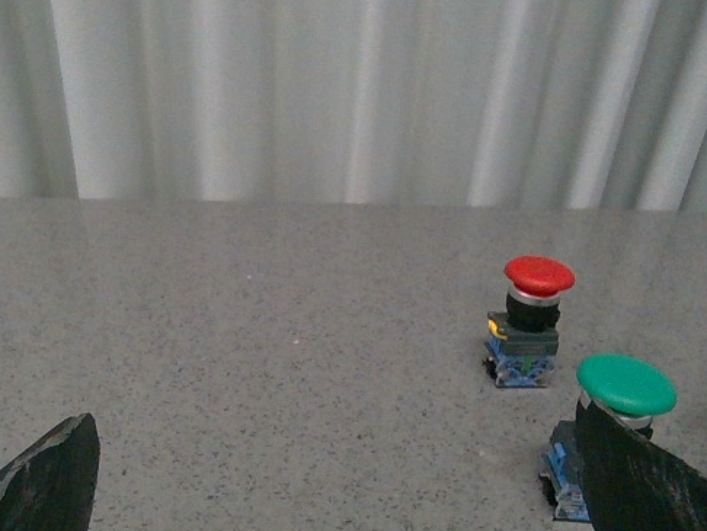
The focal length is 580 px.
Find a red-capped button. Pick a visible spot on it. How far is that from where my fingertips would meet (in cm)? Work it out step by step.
Where the fingertips would meet: at (333, 411), depth ≈ 10.2 cm
Red-capped button: at (538, 275), depth ≈ 33.1 cm
Ahead = object depth - fingertip depth = 33.1 - 10.2 = 22.9 cm
Right of the fingertips ≈ 14.1 cm
Down from the fingertips ≈ -3.6 cm
Distance = √(ahead² + right² + down²) = √(22.9² + 14.1² + (-3.6)²) = 27.1 cm
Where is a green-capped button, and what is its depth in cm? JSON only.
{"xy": [629, 384], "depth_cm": 24.7}
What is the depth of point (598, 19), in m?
0.58
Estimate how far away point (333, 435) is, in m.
0.33
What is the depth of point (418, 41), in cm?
59.7
